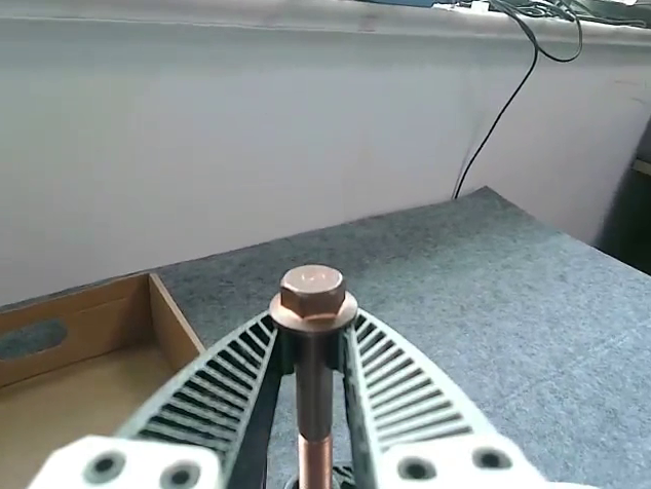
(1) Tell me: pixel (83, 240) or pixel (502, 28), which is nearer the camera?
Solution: Pixel (83, 240)
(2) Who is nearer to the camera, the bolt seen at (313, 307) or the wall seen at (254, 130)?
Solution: The bolt
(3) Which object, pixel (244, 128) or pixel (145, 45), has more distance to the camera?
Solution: Pixel (244, 128)
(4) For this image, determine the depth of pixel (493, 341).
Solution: Approximately 44.5 cm
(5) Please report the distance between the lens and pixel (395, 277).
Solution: Approximately 51.4 cm
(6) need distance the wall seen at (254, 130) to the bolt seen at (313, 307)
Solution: Approximately 39.2 cm
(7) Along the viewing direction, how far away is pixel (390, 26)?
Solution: Approximately 47.7 cm
